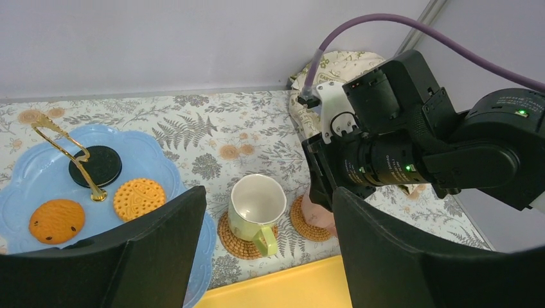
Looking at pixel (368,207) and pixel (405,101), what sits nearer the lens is pixel (368,207).
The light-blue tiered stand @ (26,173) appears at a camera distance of 262 millimeters.
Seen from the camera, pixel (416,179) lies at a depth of 253 millimeters.
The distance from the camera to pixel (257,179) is 435 millimeters.
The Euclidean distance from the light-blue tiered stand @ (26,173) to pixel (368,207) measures 314 millimeters.
